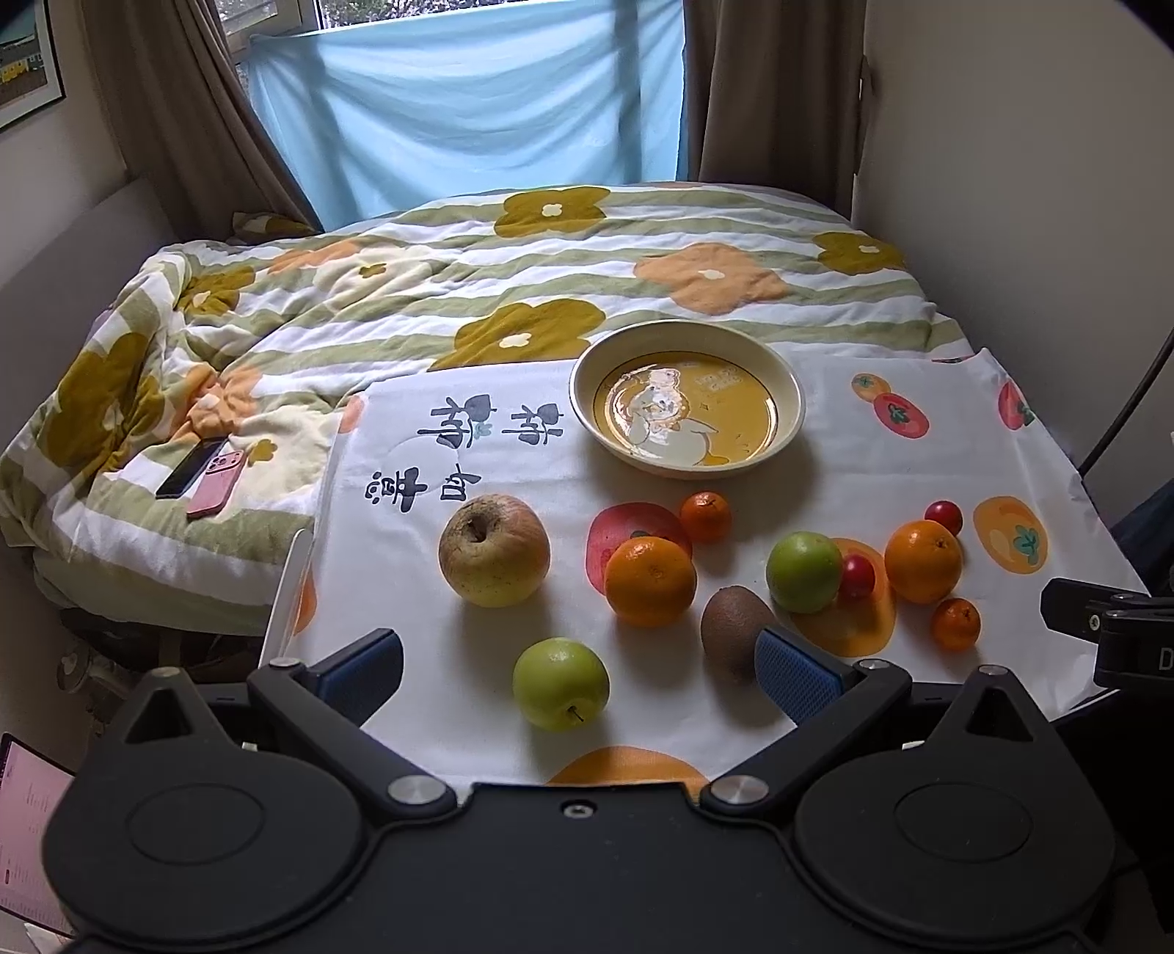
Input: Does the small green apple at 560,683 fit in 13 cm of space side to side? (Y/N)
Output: Y
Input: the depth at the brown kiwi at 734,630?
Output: Around 31.4 cm
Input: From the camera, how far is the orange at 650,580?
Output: Around 32.9 cm
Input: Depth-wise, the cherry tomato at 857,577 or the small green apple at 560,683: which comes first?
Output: The small green apple
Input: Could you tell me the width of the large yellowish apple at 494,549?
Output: Around 7.0 cm
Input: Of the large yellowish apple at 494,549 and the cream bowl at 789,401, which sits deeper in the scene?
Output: The cream bowl
